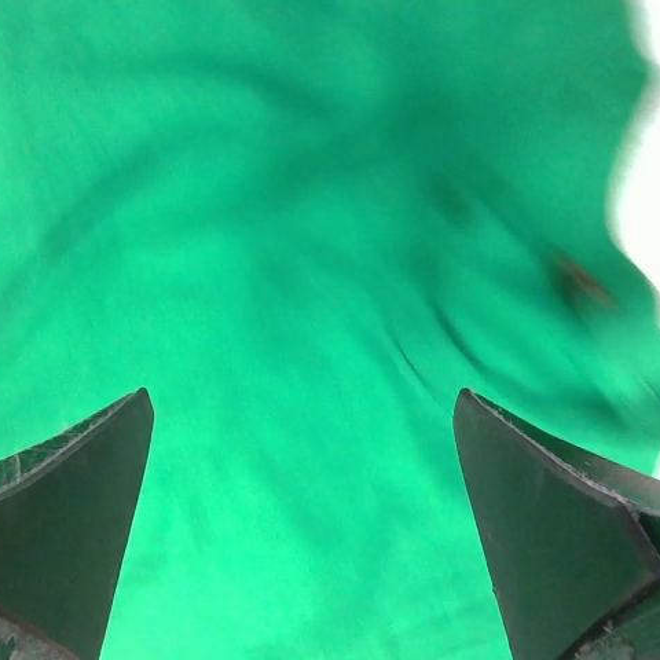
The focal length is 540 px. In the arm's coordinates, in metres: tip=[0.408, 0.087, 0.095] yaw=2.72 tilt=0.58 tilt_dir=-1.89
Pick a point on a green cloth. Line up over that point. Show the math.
Green cloth: at (290, 216)
Spot straight below the gripper: (314, 330)
Offset right in the image ≈ -0.009 m
Offset up in the image ≈ 0.046 m
Image right, in the arm's axes = (cos(yaw), sin(yaw)) = (cos(2.72), sin(2.72)) = (-0.912, 0.409)
Image up, in the arm's axes = (-sin(yaw), cos(yaw)) = (-0.409, -0.912)
Move = offset right × image right + offset up × image up = -0.009 × (-0.912, 0.409) + 0.046 × (-0.409, -0.912) = (-0.011, -0.046) m
Goal = tip + move = (0.408, 0.087) + (-0.011, -0.046) = (0.397, 0.041) m
Length of the move = √((-0.011)² + (-0.046)²) = 0.047 m
Lined up before moving (within 0.02 m)? 0.047 ≥ 0.02, so no
